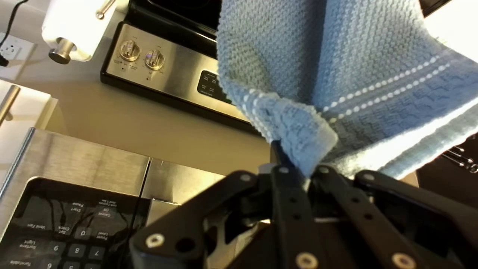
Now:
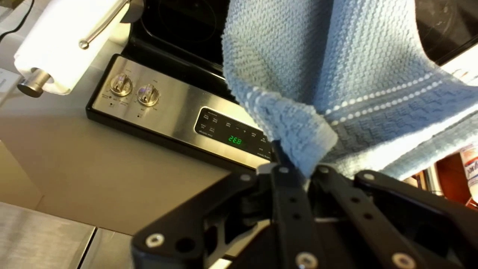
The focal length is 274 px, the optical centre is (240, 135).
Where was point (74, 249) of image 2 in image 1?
[136, 171]
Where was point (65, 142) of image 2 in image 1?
[84, 104]
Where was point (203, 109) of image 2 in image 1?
[203, 71]
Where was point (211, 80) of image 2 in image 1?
[208, 45]
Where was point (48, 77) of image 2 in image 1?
[72, 45]
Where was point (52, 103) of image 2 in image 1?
[69, 69]
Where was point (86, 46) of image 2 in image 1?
[102, 16]
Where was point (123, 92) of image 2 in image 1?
[132, 58]
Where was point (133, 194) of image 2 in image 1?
[148, 147]
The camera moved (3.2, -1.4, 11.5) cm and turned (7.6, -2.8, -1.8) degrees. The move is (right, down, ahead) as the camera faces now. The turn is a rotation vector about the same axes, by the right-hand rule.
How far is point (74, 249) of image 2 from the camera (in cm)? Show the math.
Same point in image 1: (136, 171)
Lens distortion: small
With the camera's turn undone = (136, 171) rotated by (-7.6, 2.8, 1.8) degrees = (147, 205)
Parallax in x = 147 - 74 = 73 px
Pixels from centre = 147 - 240 = -93 px
Depth = (focal length * move right - pixels from centre * move ahead) / parallax = (274 * 3.2 - (-93) * 11.5) / 73 = (876.8 - (-1069.5)) / 73 = 1946.3 / 73 = 26.7 cm
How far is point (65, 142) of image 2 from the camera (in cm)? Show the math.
Same point in image 1: (84, 104)
Lens distortion: small
With the camera's turn undone = (84, 104) rotated by (-7.6, 2.8, 1.8) degrees = (103, 136)
Parallax in x = 103 - 65 = 38 px
Pixels from centre = 103 - 240 = -137 px
Depth = (focal length * move right - pixels from centre * move ahead) / parallax = (274 * 3.2 - (-137) * 11.5) / 38 = (876.8 - (-1575.5)) / 38 = 2452.3 / 38 = 64.5 cm
